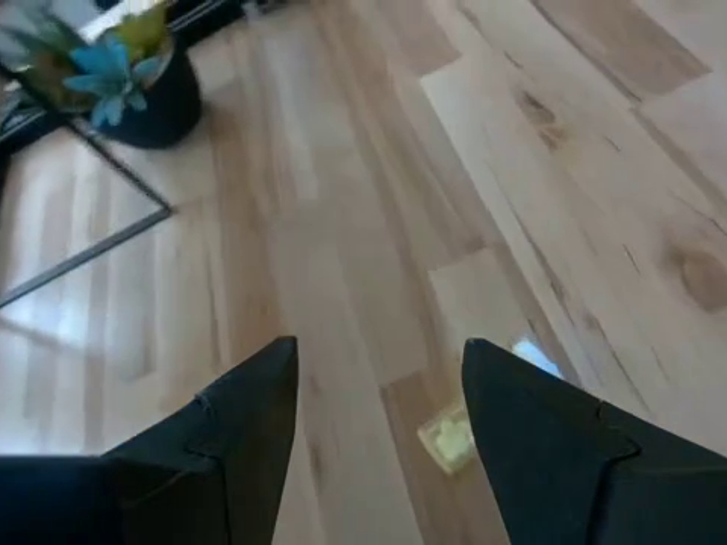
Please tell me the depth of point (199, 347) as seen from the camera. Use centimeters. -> 30.5 centimeters
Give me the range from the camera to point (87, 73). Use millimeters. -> 341 millimeters
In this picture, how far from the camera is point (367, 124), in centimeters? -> 34.1 centimeters
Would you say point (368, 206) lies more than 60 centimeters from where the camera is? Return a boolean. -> false
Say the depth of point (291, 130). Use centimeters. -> 36.8 centimeters
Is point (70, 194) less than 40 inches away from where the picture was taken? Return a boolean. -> true
